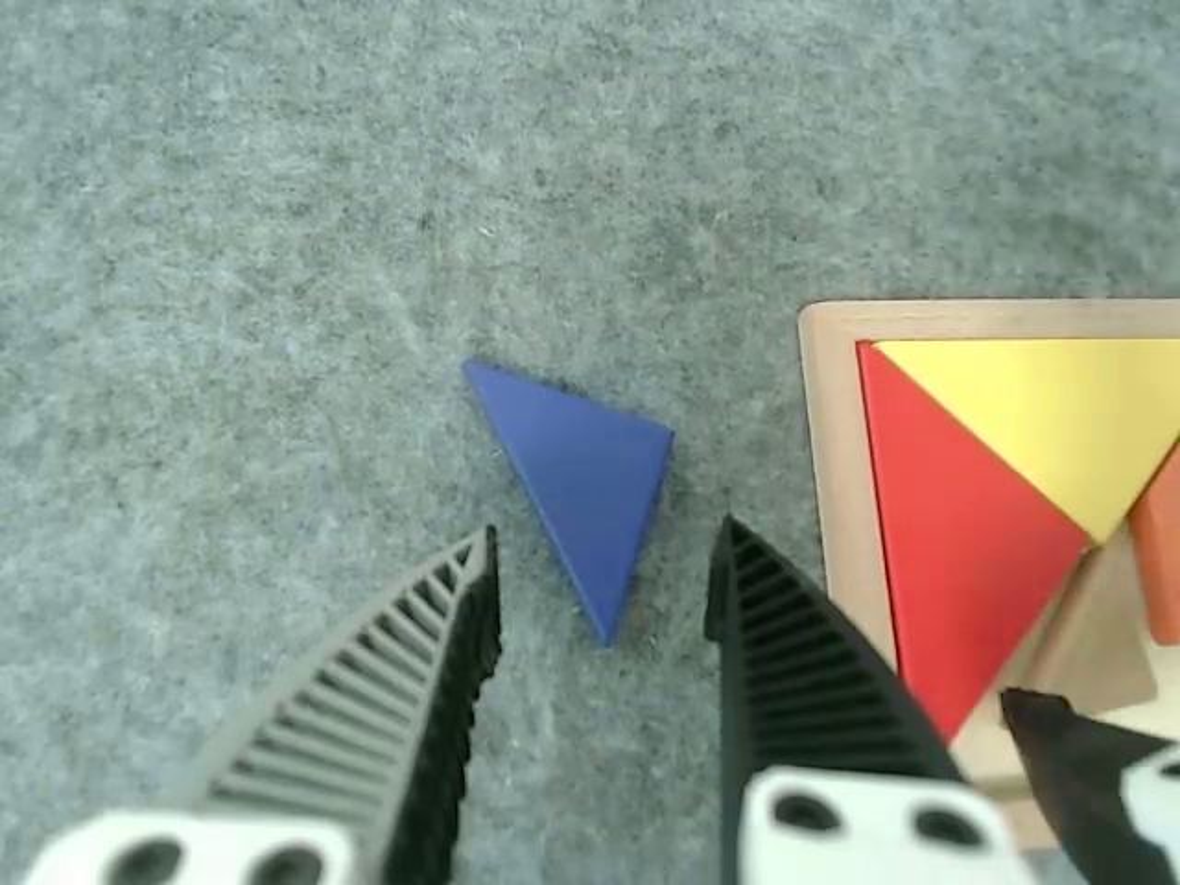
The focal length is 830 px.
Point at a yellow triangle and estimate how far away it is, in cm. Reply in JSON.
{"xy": [1051, 417], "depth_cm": 19.5}
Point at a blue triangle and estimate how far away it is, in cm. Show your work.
Pixel: (574, 483)
Edges: (534, 504), (674, 433)
Span in pixels = sqrt((674 - 534)^2 + (504 - 433)^2) = 157 px
Physical span: about 3.4 cm
Distance from the camera = focal length * physical span / span in pixels = 830 * 3.4 / 157 = 18.0 cm
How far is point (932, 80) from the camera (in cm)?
22.3
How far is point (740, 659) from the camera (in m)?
0.099
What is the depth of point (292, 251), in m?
0.188
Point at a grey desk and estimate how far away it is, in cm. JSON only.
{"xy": [222, 183], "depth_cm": 18.9}
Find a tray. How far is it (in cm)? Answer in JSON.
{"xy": [826, 424], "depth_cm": 19.0}
